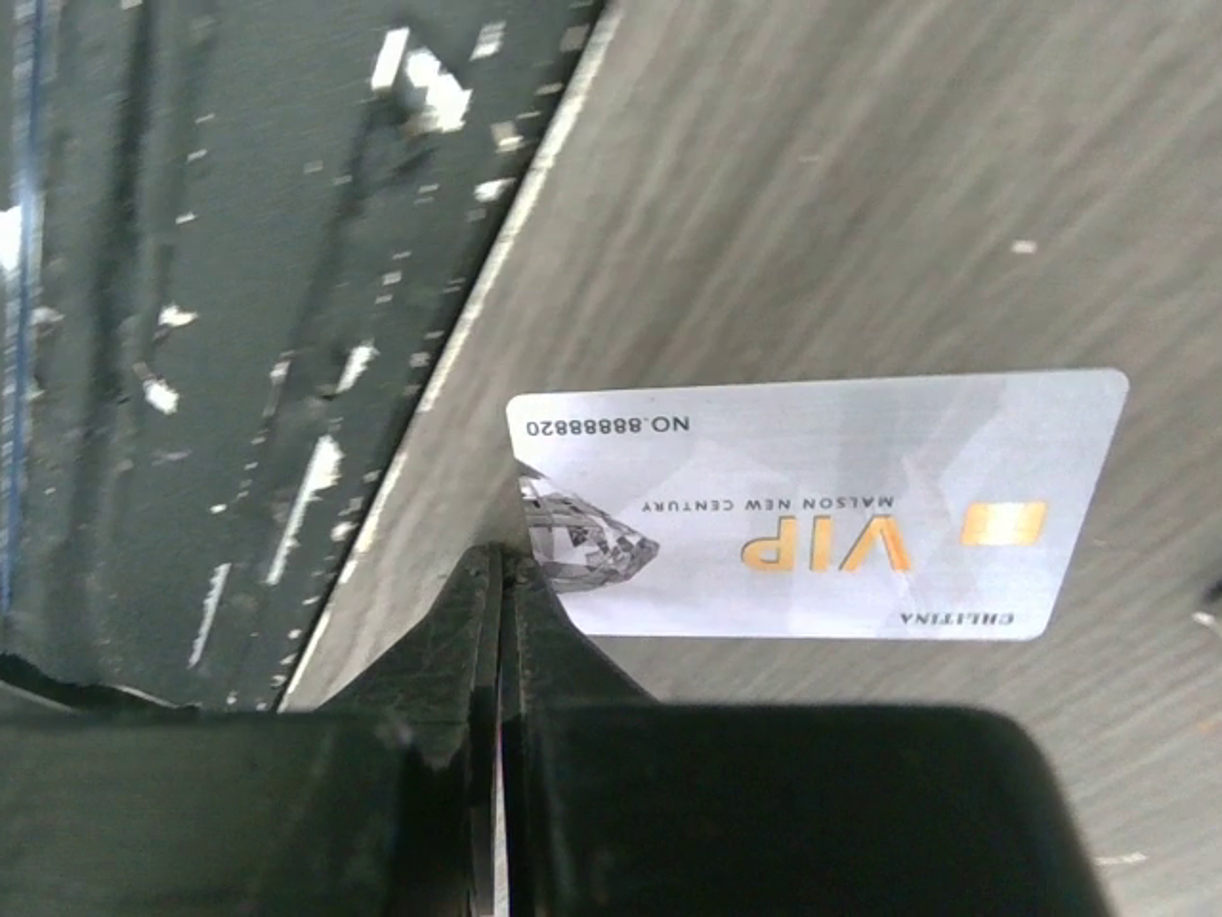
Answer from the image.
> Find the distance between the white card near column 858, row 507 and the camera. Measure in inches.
5 in
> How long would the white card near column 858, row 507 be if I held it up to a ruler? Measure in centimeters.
9 cm
